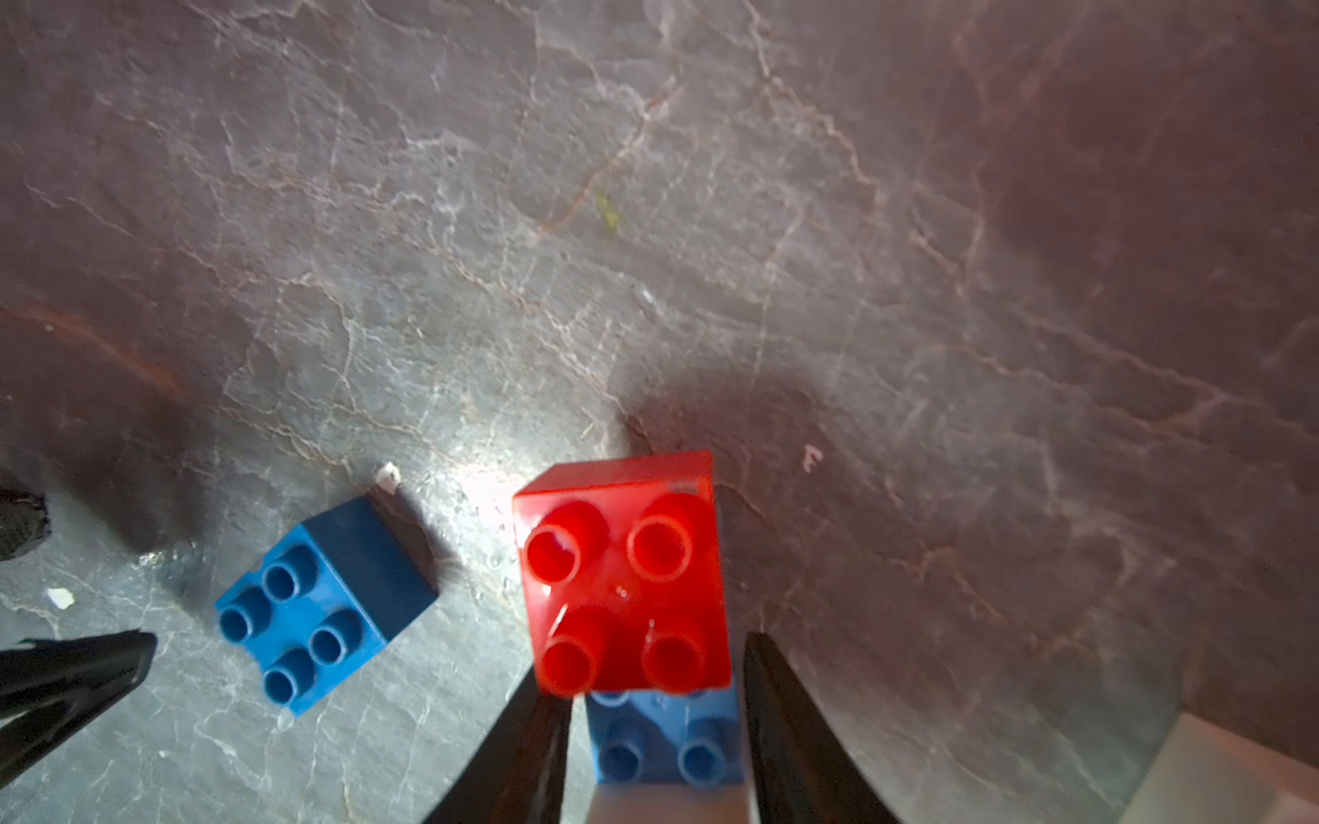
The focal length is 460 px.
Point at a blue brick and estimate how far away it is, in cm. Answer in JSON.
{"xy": [336, 590], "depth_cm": 10.1}
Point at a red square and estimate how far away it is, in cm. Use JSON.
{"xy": [615, 533], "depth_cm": 7.3}
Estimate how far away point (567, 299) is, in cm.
10.7
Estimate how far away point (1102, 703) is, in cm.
10.0
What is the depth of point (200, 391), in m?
0.123
